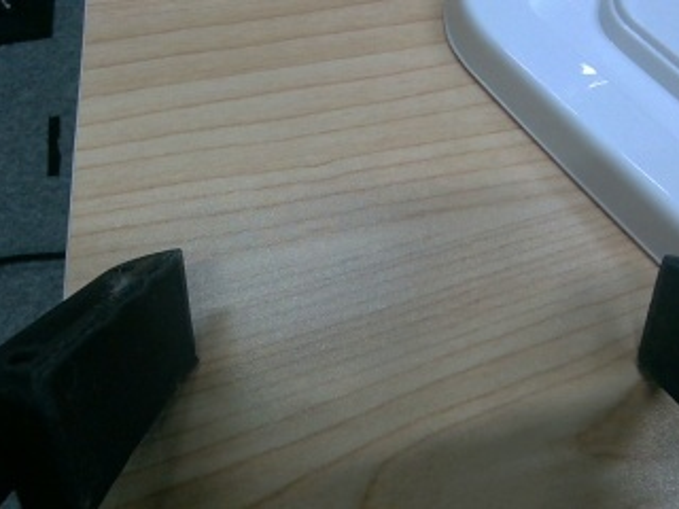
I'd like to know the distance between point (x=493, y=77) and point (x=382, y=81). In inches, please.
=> 1.2 inches
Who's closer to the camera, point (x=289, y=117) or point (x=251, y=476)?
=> point (x=251, y=476)
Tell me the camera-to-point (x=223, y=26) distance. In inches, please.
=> 5.7 inches
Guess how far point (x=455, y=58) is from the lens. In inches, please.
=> 5.3 inches
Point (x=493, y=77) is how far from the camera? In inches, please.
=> 4.9 inches
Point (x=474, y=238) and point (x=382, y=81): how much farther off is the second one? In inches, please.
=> 0.9 inches
